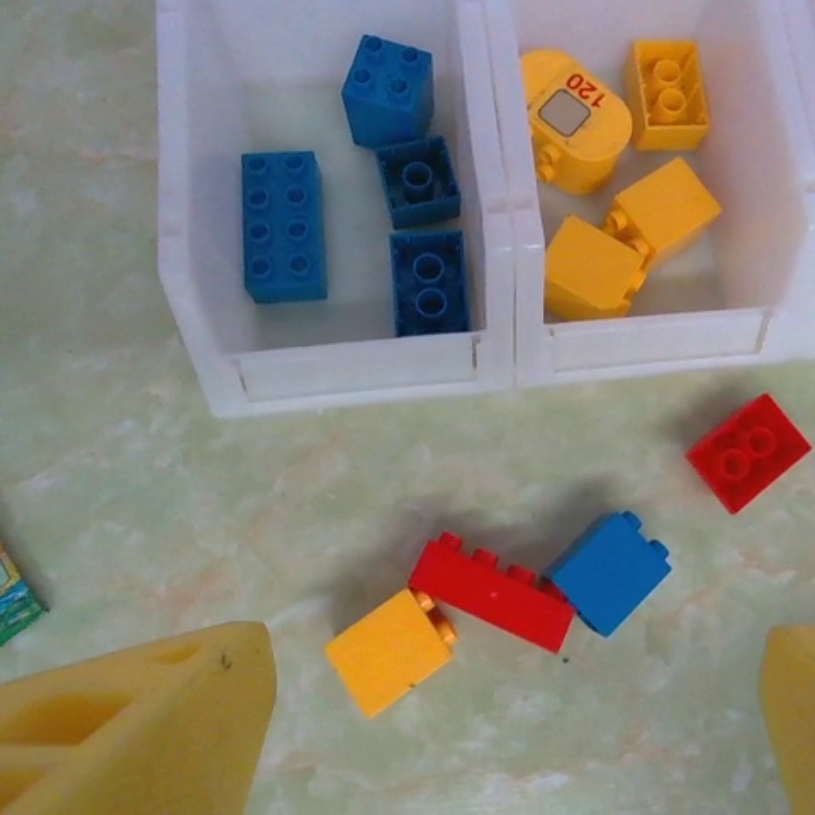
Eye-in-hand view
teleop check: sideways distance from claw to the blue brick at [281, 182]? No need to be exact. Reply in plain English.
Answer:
The lateral offset of the blue brick at [281, 182] from the gripper fingertips is 4 inches to the left.
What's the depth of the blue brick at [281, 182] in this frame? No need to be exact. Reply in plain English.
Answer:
The distance from the camera to the blue brick at [281, 182] is 12 inches.
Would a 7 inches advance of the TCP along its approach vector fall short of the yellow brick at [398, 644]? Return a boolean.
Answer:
False
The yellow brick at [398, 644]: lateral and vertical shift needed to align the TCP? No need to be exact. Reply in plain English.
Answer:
To face the yellow brick at [398, 644] head-on, the hand should translate 2 inches to the left and 5 inches down.
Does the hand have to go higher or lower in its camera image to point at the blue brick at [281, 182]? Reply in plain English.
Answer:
In the wrist camera frame, the gripper points at the blue brick at [281, 182] by going up.
